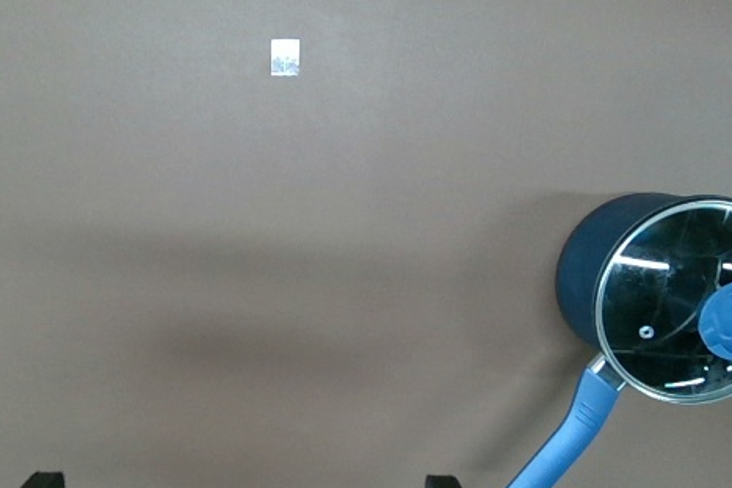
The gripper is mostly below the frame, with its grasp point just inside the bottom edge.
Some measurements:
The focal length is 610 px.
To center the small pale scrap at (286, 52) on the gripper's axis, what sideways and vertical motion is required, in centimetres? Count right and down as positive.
[1.0, -20.7]

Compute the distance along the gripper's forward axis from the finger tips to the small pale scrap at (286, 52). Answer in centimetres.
38.4

